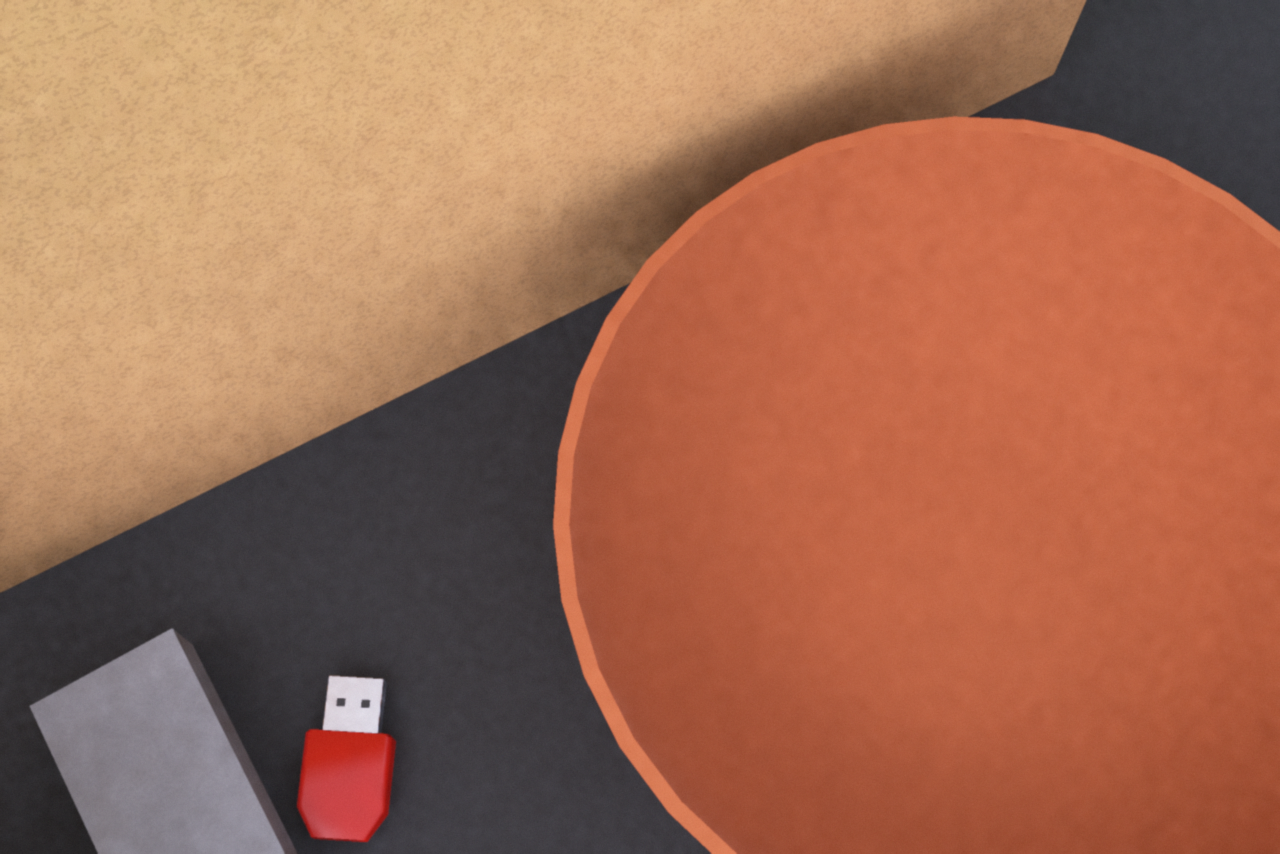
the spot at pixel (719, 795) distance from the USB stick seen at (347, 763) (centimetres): 8
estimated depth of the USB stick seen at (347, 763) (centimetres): 36
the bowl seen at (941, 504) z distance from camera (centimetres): 38
